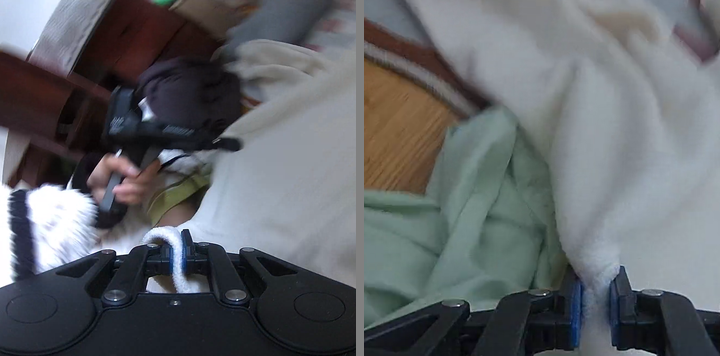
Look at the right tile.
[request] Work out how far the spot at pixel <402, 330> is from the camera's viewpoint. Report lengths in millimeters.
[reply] Looks like 86 mm.
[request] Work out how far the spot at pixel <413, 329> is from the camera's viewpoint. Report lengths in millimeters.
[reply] Looks like 88 mm.
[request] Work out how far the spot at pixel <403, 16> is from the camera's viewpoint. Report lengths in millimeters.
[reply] Looks like 269 mm.
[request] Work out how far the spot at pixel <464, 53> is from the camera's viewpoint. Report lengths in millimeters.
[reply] Looks like 258 mm.
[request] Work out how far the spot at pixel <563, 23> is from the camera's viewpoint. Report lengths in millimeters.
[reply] Looks like 270 mm.
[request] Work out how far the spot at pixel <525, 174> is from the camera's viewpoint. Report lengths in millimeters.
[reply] Looks like 234 mm.
